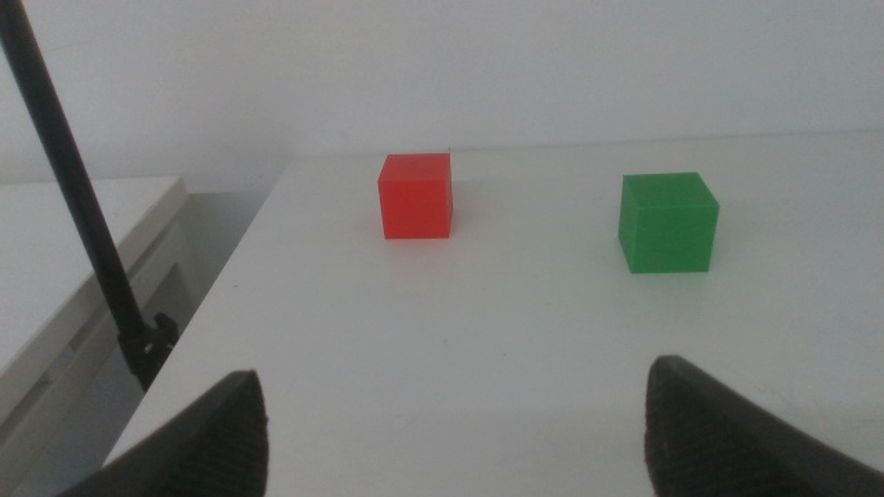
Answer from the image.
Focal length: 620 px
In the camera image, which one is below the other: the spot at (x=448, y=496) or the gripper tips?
The spot at (x=448, y=496)
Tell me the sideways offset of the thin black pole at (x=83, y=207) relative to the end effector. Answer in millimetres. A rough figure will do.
Left 253mm
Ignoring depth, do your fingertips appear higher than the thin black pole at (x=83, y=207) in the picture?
No
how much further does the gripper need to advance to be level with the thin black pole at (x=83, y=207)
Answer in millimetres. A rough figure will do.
319mm
